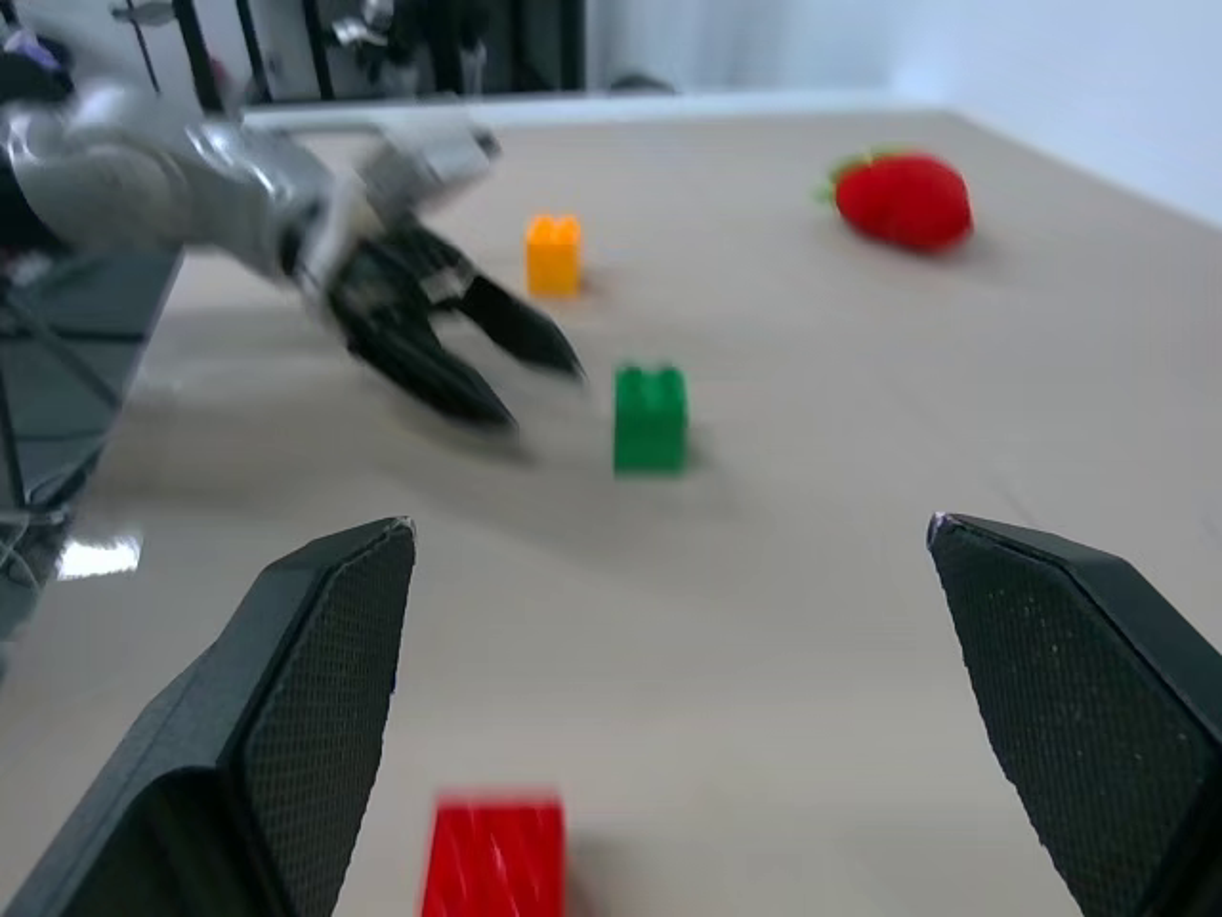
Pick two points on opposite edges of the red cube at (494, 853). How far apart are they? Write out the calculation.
True span ~ 3.0 cm
Edges: (428, 853), (564, 853)
Apparent span = 564 - 428 = 136 px
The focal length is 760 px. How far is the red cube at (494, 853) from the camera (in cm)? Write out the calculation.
Depth = focal length * true span / apparent span = 760 * 3.0 / 136 = 16.8 cm
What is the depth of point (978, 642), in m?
0.09
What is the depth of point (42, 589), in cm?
27.4
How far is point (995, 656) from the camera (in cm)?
8.7
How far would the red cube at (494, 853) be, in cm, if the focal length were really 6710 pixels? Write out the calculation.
Depth = focal length * true span / apparent span = 6710 * 3.0 / 136 = 148.0 cm
